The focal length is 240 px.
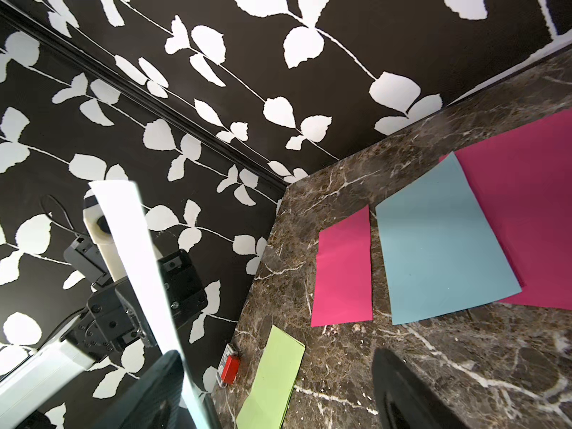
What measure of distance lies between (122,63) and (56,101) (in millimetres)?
214

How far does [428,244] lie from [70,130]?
0.917 m

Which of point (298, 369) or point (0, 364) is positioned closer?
point (298, 369)

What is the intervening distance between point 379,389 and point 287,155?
0.740m

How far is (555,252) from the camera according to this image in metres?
0.241

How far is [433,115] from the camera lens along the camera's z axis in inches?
18.11

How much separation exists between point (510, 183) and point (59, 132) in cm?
98.8

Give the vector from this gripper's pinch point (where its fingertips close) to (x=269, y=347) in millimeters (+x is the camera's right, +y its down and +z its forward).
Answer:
(-35, 241, 469)

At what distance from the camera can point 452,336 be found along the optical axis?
27.8cm

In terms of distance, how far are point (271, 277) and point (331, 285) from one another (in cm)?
27.4

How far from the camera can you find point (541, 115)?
0.305 meters

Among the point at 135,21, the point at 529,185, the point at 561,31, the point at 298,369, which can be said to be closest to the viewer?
the point at 529,185

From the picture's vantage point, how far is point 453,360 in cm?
26.9

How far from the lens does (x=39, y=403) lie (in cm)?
26.3

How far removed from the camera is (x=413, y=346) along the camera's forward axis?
1.012ft

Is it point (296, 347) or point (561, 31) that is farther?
point (296, 347)

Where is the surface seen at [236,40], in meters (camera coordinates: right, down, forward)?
(-0.100, -0.326, 0.488)

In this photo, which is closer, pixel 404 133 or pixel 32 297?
pixel 404 133

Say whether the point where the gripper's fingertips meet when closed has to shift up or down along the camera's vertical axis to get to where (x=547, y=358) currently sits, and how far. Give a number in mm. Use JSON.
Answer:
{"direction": "down", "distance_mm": 63}

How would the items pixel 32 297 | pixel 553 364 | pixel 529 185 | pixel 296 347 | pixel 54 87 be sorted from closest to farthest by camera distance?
pixel 553 364
pixel 529 185
pixel 296 347
pixel 32 297
pixel 54 87

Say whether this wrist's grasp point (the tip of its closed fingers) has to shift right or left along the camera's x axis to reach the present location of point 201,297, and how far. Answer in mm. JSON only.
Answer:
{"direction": "left", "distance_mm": 90}

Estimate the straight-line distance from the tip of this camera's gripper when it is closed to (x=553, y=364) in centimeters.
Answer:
26.7

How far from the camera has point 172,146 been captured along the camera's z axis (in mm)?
793

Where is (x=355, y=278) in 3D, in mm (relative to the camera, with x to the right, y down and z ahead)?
(123, 107, 436)

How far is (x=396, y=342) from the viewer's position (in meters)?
0.328

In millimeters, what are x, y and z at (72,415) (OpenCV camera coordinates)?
(-564, 494, 594)

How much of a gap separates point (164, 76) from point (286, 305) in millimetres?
654
